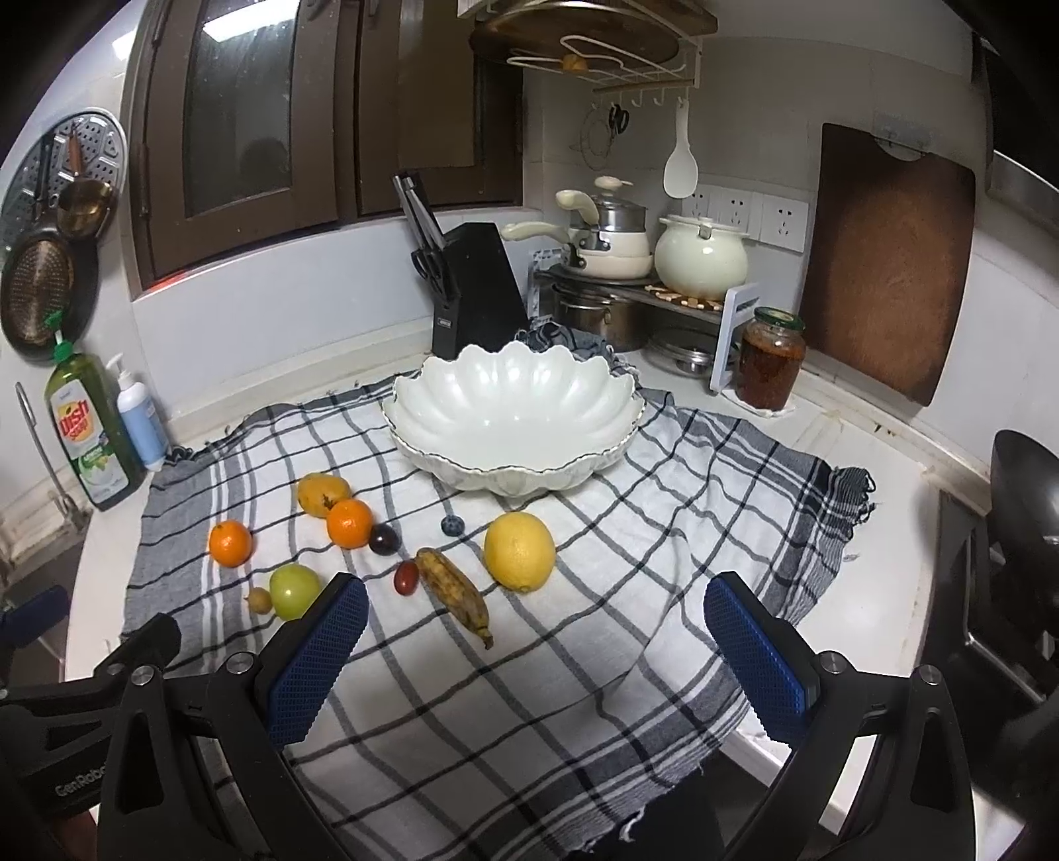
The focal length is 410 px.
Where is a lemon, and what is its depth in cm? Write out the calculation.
Pixel: (520, 548)
Edge pixels: (519, 512), (519, 591)
Apparent size = 591 - 512 = 79 px
Physical size ≈ 5.9 cm
Depth = focal length × physical size / apparent size = 410 × 5.9 / 79 = 30.6 cm
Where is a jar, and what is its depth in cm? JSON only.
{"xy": [774, 345], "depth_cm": 49.6}
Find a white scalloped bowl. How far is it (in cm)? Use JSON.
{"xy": [516, 420], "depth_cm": 51.3}
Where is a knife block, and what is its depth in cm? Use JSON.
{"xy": [483, 309], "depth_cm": 63.5}
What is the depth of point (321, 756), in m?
0.185
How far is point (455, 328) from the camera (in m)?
0.628
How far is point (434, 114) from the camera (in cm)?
55.3
